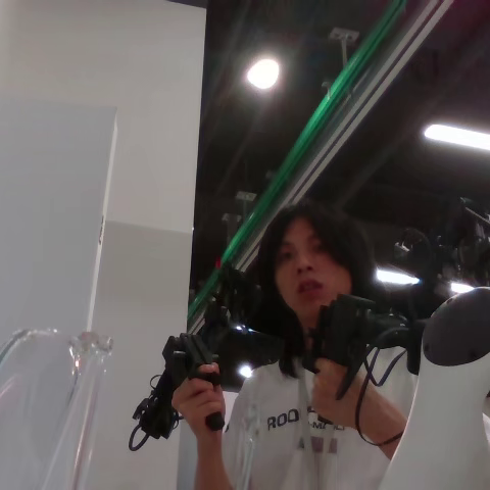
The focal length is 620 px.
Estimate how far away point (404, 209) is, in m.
4.691
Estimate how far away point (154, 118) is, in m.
2.304
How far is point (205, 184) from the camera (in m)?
5.058
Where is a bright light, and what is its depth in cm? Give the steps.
Pixel: (263, 71)
Edges: (253, 84), (276, 61)
Apparent span = √((276 − 253)² + (84 − 61)²) = 33 px
True span ≈ 18.6 cm
Distance = focal length × true span ÷ apparent span = 620 × 18.6 ÷ 33 = 349.5 cm
